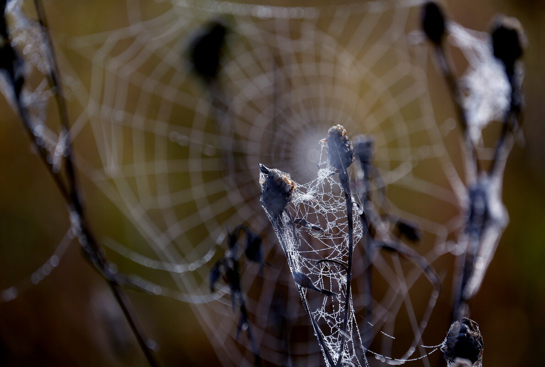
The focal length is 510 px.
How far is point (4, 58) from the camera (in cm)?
10.3
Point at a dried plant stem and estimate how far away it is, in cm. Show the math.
Position in the image: (460, 114)
Opposite edges: (440, 45), (476, 179)
Apparent size = sqrt((476 - 440)**2 + (179 - 45)**2) = 139 px
Physical size ~ 3.4 cm
Depth = focal length * physical size / apparent size = 510 * 3.4 / 139 = 12.5 cm
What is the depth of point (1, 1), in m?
0.10
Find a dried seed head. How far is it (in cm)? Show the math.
Position in the image: (508, 40)
Opposite edges: (504, 15), (511, 68)
Apparent size = sqrt((511 - 504)**2 + (68 - 15)**2) = 53 px
Physical size ~ 1.3 cm
Depth = focal length * physical size / apparent size = 510 * 1.3 / 53 = 12.5 cm
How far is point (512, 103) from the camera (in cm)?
11.5
